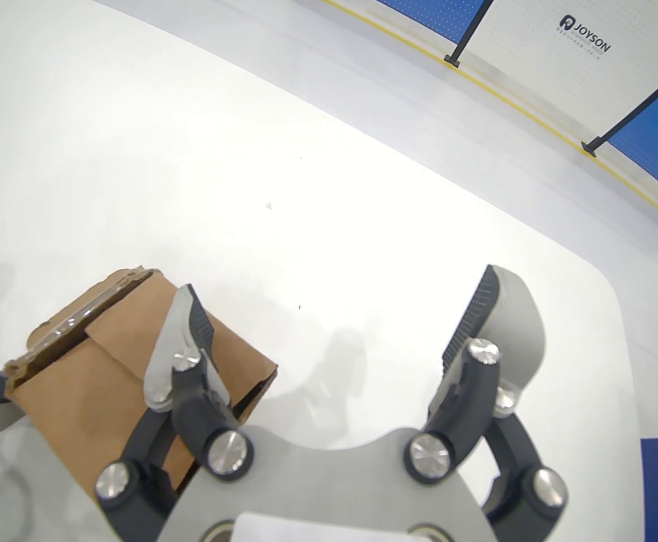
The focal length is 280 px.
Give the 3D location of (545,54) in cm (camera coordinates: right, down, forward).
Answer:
(172.6, -172.5, 201.9)

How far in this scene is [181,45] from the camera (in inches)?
13.22

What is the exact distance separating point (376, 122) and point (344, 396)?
1717 mm

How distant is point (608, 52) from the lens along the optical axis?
181.1cm

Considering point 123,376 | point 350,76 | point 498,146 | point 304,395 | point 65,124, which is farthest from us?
point 498,146

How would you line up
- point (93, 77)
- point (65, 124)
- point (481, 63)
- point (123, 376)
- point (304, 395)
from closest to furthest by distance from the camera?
point (123, 376)
point (304, 395)
point (65, 124)
point (93, 77)
point (481, 63)

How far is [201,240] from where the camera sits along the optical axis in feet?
0.746

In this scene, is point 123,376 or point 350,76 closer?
point 123,376

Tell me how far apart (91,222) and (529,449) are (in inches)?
11.47

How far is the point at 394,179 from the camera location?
0.340 m

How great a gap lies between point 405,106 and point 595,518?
2.069 metres

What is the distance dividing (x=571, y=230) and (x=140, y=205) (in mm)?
2318

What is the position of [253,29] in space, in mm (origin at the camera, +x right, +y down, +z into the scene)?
(-474, -1551, 1647)

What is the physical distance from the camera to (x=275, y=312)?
0.220 metres

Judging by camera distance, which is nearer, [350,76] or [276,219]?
[276,219]

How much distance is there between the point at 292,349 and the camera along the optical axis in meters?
0.212

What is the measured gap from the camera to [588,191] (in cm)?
207.3

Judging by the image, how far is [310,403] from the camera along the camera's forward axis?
0.198 meters

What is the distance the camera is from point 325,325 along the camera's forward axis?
22.8 cm

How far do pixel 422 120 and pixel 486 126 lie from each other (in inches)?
25.08

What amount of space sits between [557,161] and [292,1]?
8.158ft

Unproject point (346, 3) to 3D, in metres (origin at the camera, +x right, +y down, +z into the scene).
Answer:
(0.165, -2.397, 2.286)

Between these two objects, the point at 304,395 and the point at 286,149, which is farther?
the point at 286,149
